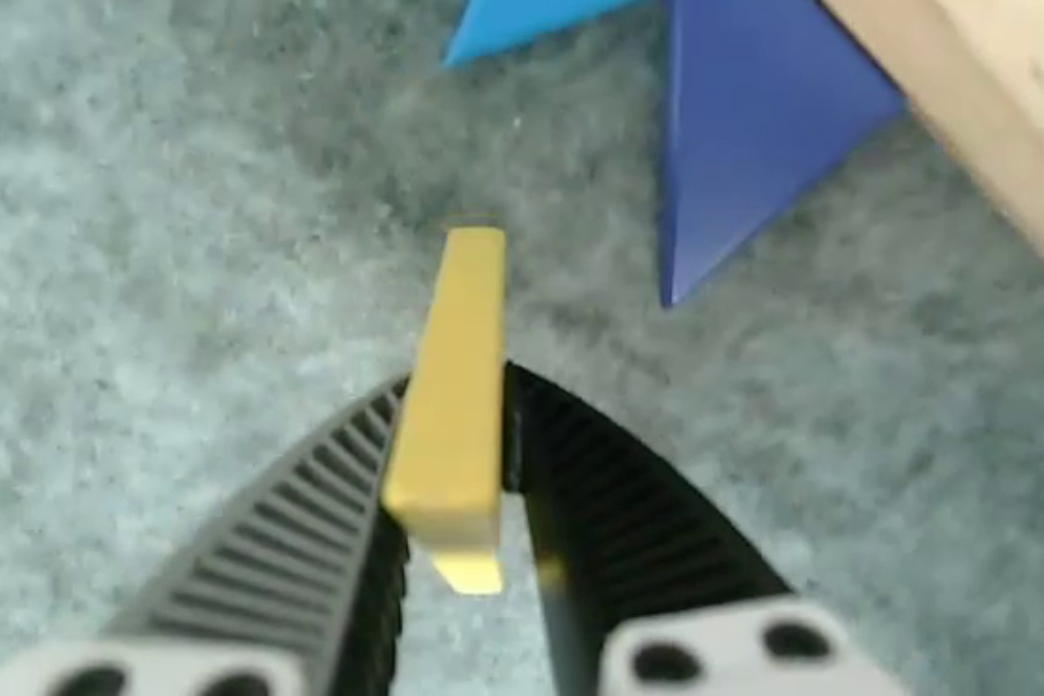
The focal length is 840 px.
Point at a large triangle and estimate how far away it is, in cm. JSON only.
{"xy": [773, 92], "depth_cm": 12.4}
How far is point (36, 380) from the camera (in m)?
0.151
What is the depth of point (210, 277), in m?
0.143
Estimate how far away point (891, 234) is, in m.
0.139
